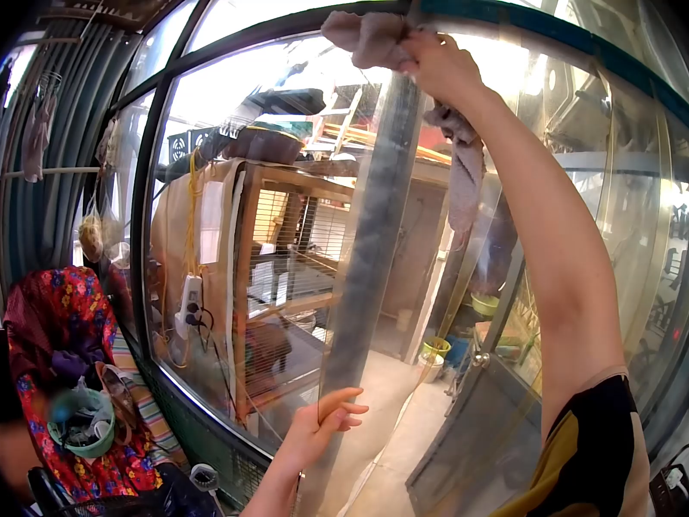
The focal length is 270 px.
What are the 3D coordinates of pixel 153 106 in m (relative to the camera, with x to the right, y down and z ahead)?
(-0.712, -0.573, 0.668)

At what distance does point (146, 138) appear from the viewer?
2.273ft

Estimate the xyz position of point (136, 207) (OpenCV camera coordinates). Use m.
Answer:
(-0.764, -0.195, 0.740)

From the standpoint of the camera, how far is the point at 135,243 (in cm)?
77.0

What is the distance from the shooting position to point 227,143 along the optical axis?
1.29m

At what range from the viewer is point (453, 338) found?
9.139ft

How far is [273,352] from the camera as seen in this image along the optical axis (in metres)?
1.46

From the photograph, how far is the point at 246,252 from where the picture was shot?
0.78 metres

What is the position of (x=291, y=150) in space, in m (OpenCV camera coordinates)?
(-0.179, -0.366, 0.832)

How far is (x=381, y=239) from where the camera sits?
1.282 feet

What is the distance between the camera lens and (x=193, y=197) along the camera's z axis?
718 millimetres

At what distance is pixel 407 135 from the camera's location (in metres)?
0.30

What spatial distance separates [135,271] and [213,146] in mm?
753
